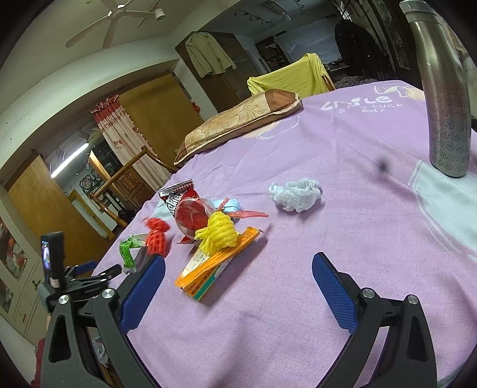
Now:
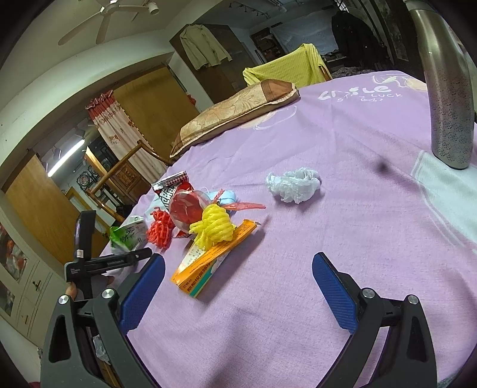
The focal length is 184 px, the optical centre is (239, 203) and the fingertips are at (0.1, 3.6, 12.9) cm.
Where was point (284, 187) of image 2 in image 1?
[286, 197]
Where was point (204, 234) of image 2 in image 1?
[209, 240]
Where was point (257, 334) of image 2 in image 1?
[258, 336]
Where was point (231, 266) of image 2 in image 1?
[234, 272]
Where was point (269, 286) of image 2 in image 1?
[270, 289]
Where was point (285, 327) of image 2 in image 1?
[285, 328]
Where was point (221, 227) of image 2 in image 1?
[226, 234]
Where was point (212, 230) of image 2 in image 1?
[217, 236]
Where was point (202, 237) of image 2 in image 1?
[207, 243]
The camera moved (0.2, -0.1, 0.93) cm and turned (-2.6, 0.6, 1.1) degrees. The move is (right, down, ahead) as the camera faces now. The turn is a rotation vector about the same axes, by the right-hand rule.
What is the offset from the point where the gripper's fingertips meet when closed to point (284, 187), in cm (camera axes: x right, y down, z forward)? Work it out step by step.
In image 1: (286, 197)
Lens distortion: small
Without the rotation = (286, 197) rotated by (2.6, -0.6, -1.1) degrees = (284, 188)
Parallax in y = 188 - 187 = 1 px, too small to triangulate
Depth ≈ 20.3 cm
Right of the camera = (x - centre x) * depth / focal length = (284 - 239) * 20.3 / 184 = 5.0 cm
Down from the camera = (y - centre y) * depth / focal length = (187 - 203) * 20.3 / 184 = -1.8 cm
Offset = (right, down, depth) - fingertips = (5.0, -1.8, 20.3) - (0.1, 3.6, 12.9) = (4.9, -5.4, 7.4) cm
Would closing now pinch that exact spot? no
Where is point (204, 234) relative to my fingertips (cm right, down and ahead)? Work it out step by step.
In image 1: (209, 240)
Lens distortion: small
Without the rotation = (209, 240) rotated by (2.6, -0.6, -1.1) degrees = (208, 232)
Parallax in x = 208 - 204 = 4 px, too small to triangulate
Depth ≈ 18.8 cm
Right of the camera ≈ -3.8 cm
Down from the camera ≈ 3.2 cm
Offset = (right, down, depth) - fingertips = (-3.8, 3.2, 18.8) - (0.1, 3.6, 12.9) = (-3.9, -0.4, 5.9) cm
Would closing now pinch that exact spot? no
